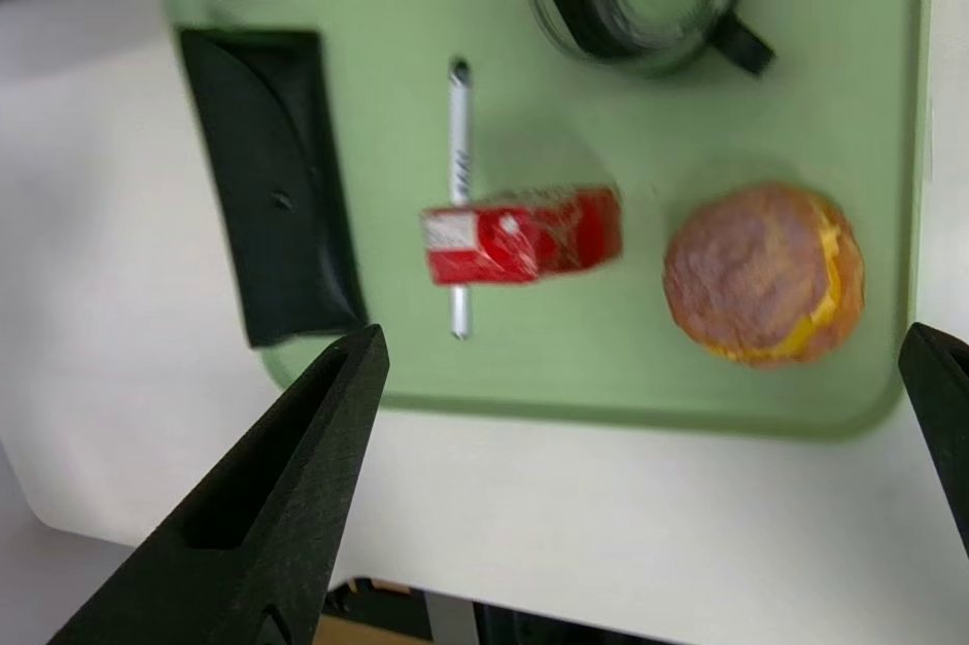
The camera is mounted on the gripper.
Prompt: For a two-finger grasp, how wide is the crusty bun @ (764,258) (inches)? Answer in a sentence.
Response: Measured across, the crusty bun @ (764,258) comes to 3.0 inches.

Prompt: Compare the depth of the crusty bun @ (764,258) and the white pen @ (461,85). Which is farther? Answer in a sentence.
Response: Of the crusty bun @ (764,258) and the white pen @ (461,85), the one farther from the camera is the white pen.

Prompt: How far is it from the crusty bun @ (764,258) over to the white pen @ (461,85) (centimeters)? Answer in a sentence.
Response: In the real scene, the crusty bun @ (764,258) and the white pen @ (461,85) are separated by 17.5 centimeters, point to point.

